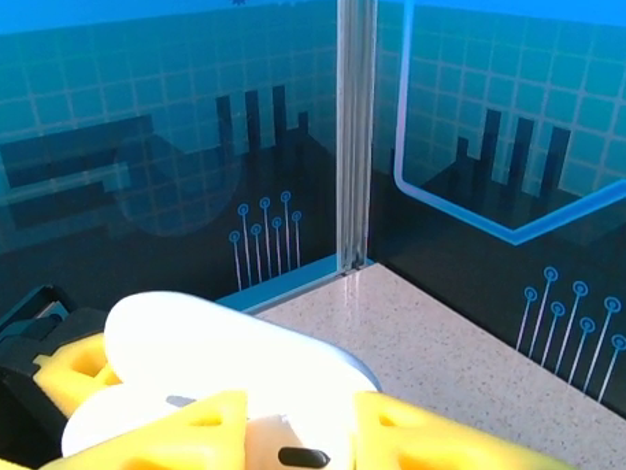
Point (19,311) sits 171 mm from the camera.
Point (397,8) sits 716 mm from the camera.
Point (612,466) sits 556 mm from the camera.
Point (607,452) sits 570 mm from the camera.
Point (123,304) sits 108 mm from the camera.
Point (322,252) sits 922 mm from the camera.
